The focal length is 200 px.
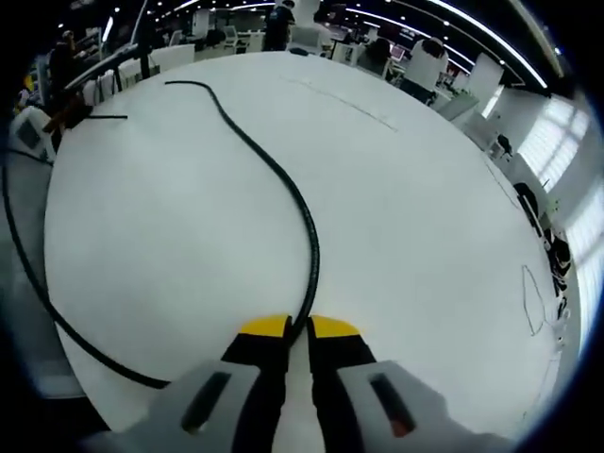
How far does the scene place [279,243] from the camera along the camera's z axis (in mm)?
152

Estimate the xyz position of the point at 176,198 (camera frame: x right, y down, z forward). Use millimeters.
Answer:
(-116, -27, 156)

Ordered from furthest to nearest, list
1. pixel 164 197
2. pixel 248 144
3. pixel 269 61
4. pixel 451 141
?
1. pixel 269 61
2. pixel 451 141
3. pixel 248 144
4. pixel 164 197

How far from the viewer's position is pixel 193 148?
197mm

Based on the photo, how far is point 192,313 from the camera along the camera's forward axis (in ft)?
0.363

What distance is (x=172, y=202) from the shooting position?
0.503ft

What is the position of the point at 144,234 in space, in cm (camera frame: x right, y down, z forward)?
(-13.4, 0.6, 13.1)

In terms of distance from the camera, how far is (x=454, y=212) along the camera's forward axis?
8.88 inches

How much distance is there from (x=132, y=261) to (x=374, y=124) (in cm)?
40.6

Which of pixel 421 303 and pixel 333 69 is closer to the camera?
pixel 421 303

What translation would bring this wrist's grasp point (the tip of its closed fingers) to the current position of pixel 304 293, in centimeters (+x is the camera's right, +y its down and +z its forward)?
(-0.2, -1.5, 0.9)

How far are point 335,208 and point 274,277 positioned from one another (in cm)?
8.7

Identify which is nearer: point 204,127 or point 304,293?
point 304,293

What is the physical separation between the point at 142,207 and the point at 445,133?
74.6 centimetres

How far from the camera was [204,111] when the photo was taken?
0.250 meters

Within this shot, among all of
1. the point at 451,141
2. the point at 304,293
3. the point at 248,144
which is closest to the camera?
the point at 304,293

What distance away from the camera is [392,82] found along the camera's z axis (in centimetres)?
186.1

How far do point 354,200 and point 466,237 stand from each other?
0.595ft

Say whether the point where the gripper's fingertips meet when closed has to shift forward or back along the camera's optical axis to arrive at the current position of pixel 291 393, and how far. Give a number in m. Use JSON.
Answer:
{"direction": "back", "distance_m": 0.032}

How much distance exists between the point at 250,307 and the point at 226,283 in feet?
0.078

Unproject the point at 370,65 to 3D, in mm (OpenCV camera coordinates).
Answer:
(819, -1934, 1667)

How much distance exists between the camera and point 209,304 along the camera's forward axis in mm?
117

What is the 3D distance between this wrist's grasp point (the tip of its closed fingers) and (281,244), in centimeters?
5.9

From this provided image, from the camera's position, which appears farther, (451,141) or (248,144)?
(451,141)

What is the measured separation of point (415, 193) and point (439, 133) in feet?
1.307

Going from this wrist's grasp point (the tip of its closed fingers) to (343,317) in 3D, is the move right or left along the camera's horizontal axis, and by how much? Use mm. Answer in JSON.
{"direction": "right", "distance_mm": 25}

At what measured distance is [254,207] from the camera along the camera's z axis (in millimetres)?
167
